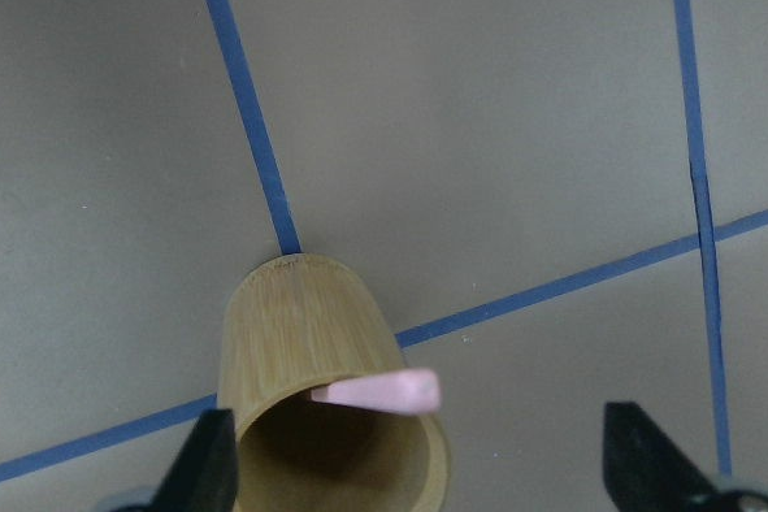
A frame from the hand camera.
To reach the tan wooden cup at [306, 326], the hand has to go left.
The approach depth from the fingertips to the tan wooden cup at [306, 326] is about 7.1 cm.
